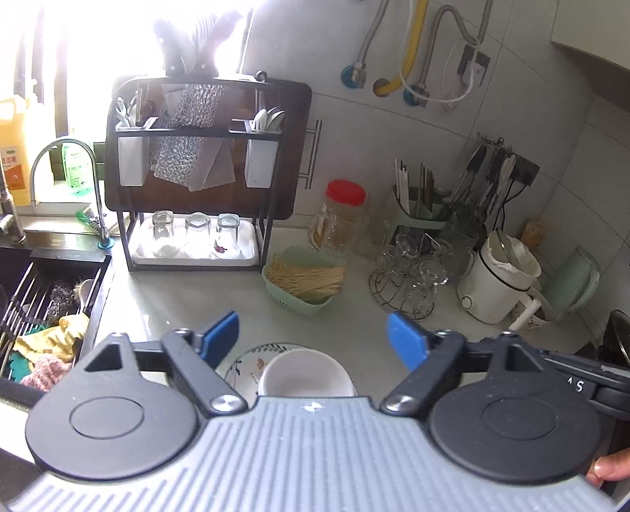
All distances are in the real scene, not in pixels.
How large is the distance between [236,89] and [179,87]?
0.089 meters

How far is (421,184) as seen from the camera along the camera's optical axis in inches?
27.99

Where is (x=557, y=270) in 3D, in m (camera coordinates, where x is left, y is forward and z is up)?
(-0.814, 0.737, -0.078)

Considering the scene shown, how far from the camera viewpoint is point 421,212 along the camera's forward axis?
0.723 m

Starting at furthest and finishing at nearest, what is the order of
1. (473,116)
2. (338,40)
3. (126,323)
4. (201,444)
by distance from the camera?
(473,116)
(338,40)
(126,323)
(201,444)

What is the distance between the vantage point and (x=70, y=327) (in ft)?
1.245

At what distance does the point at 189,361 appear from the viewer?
0.075 metres

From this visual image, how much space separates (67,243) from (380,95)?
809 millimetres

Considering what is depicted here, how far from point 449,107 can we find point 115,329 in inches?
34.41

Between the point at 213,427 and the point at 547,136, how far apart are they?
3.858 ft

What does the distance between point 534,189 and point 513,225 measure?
173 millimetres

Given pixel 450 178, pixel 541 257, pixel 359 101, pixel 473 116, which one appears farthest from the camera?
pixel 541 257

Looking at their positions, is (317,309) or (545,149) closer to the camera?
(317,309)

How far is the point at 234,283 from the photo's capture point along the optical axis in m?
0.576

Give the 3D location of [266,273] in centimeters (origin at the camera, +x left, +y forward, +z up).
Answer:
(9.0, 54.5, -4.9)

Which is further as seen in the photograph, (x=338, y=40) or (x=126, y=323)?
(x=338, y=40)

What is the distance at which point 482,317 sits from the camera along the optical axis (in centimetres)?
64.2

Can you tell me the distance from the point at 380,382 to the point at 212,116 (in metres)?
0.519

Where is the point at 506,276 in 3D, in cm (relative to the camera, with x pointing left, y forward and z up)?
(-43.4, 56.6, -6.5)

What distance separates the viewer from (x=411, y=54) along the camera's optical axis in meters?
0.484

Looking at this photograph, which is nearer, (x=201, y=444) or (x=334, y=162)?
(x=201, y=444)

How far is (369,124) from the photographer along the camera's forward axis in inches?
24.76

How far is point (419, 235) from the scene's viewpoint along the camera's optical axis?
0.624 meters
